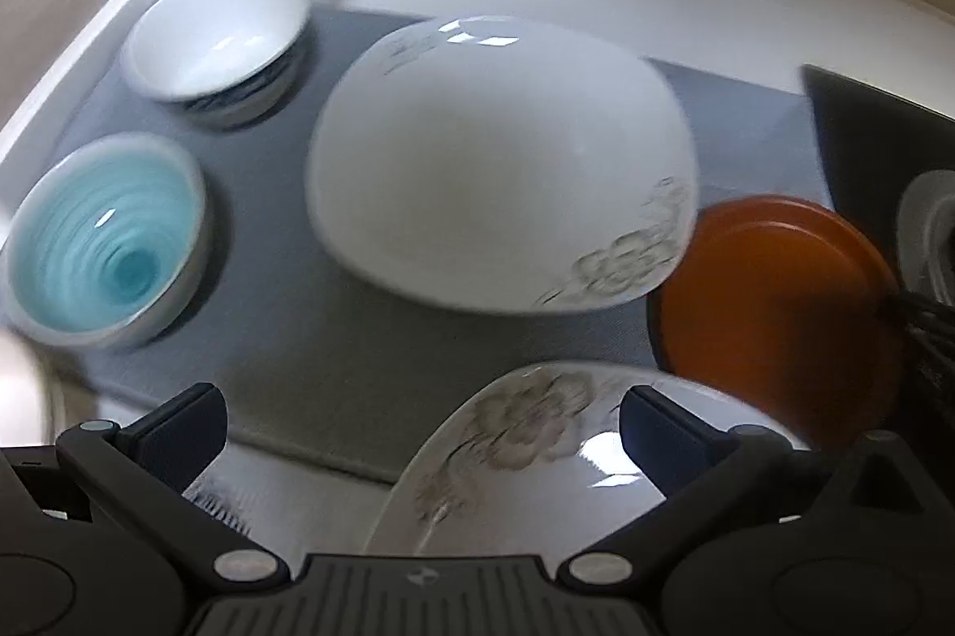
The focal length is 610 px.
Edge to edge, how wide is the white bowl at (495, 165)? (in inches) 8.2 inches
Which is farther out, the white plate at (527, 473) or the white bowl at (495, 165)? the white bowl
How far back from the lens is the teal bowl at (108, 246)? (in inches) 12.4 inches
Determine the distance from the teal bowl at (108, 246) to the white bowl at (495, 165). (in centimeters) 22.8 centimeters
